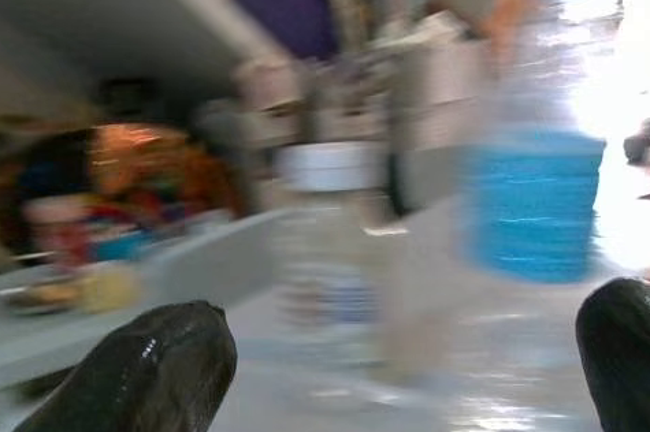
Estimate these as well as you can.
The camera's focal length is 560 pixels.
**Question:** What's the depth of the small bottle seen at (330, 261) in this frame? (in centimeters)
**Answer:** 26.8cm

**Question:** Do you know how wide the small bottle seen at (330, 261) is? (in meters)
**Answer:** 0.053m

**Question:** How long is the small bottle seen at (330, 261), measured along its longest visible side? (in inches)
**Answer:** 4.3in

